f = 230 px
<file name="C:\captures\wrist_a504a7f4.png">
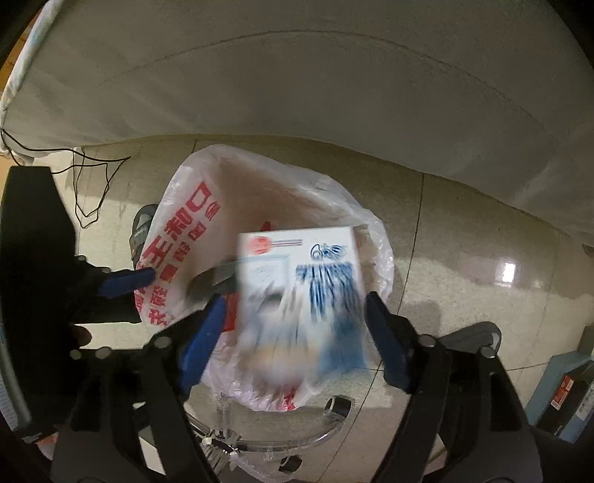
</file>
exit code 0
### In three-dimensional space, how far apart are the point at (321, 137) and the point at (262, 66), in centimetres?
About 10.2 centimeters

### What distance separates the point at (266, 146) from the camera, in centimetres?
About 42.6 centimeters

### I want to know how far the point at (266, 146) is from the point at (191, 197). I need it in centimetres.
About 24.6 centimeters

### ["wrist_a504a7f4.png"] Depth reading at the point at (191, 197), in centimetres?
About 23.0 centimeters

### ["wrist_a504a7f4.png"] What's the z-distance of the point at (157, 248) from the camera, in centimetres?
About 21.9 centimeters

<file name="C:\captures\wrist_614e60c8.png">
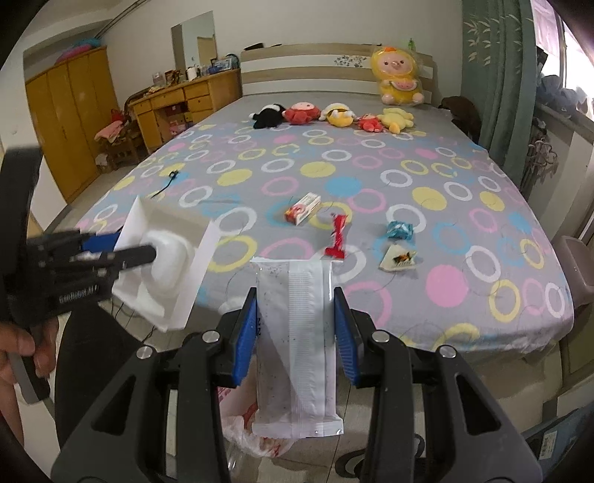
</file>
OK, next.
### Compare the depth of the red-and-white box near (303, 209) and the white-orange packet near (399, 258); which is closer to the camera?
The white-orange packet

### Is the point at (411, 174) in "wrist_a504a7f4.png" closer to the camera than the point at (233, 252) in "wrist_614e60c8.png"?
Yes

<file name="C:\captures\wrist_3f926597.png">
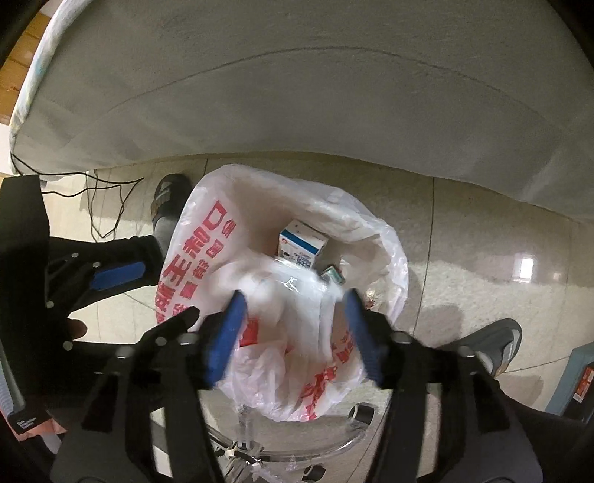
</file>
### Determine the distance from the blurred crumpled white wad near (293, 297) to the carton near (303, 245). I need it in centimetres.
About 9.4 centimeters

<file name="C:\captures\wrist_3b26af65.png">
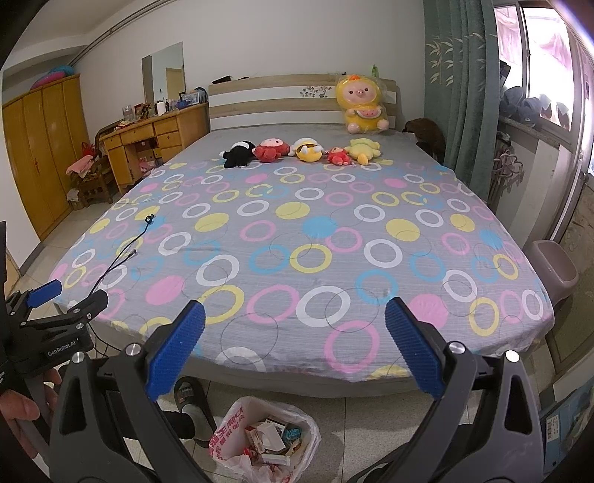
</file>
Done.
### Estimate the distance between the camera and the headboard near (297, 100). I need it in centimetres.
About 179.4 centimeters

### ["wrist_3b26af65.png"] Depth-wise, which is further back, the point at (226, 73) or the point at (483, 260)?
The point at (226, 73)

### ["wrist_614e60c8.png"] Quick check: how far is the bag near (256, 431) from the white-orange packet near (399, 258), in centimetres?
About 40.8 centimeters

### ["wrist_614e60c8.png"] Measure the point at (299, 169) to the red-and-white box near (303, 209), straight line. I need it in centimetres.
About 24.0 centimeters

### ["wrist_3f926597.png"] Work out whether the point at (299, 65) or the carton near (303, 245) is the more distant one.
The carton near (303, 245)

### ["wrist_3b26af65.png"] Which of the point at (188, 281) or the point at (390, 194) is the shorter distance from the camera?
The point at (188, 281)

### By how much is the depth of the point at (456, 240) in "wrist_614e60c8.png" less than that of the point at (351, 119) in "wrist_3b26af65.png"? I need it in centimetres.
115.3 centimeters

